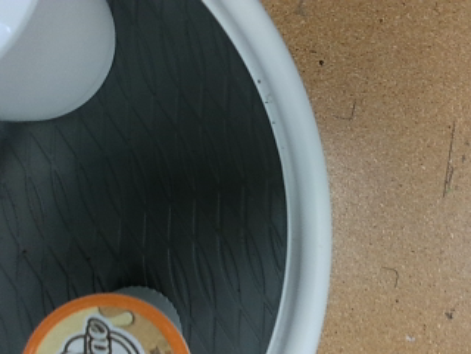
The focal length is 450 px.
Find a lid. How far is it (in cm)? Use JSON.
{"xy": [103, 323], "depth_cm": 13.2}
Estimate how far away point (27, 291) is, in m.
0.173
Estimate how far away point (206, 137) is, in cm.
17.8
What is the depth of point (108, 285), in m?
0.175
